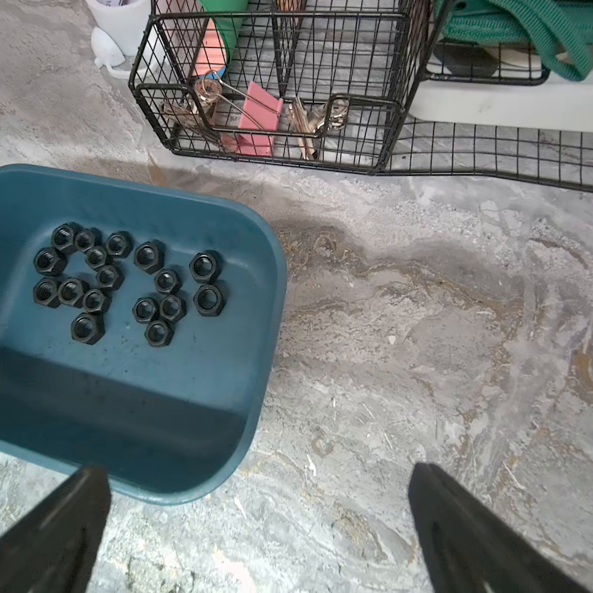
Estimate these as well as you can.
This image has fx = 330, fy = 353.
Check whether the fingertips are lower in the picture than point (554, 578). No.
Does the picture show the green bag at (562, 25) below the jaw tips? No.
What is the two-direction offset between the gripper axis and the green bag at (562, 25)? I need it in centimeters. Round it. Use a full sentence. The gripper should go 15 centimeters to the right and 12 centimeters up.
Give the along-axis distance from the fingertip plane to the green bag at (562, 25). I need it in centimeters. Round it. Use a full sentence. Only counting the approach direction, the green bag at (562, 25) is forward of the fingertip plane by 14 centimeters.
